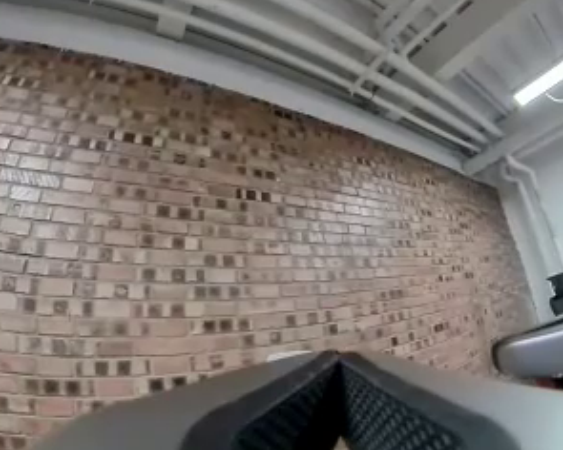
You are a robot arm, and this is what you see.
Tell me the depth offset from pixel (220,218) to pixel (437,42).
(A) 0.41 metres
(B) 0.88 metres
(A)
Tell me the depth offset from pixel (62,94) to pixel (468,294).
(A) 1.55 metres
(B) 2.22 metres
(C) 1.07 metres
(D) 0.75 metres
(D)
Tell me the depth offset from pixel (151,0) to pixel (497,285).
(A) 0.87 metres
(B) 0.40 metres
(A)
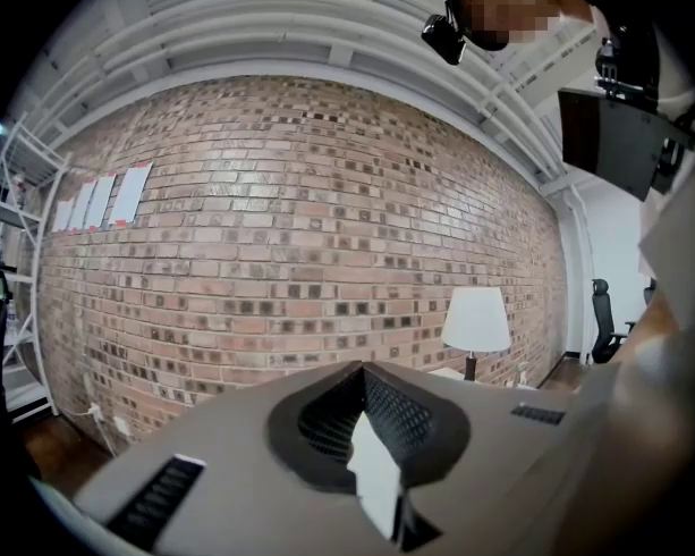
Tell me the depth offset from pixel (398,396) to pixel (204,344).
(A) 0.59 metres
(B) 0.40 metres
(B)
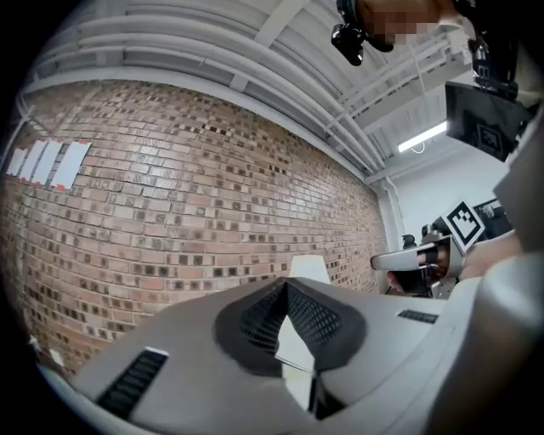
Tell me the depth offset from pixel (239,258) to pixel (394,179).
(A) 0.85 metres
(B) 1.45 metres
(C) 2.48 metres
(B)
